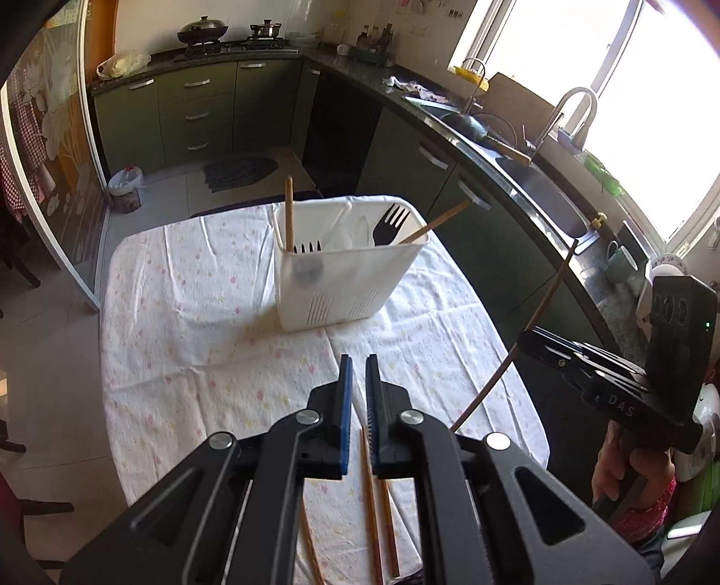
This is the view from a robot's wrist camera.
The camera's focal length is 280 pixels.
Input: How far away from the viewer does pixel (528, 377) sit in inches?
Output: Maybe 25.8in.
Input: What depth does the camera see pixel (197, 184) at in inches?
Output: It's about 56.8in away.
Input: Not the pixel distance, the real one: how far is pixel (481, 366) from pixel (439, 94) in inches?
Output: The distance is about 52.3in.
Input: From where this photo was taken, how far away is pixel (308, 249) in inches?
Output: 11.1in.
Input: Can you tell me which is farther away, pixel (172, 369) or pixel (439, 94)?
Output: That's pixel (439, 94).
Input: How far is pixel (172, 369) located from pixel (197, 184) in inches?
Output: Just about 63.9in.
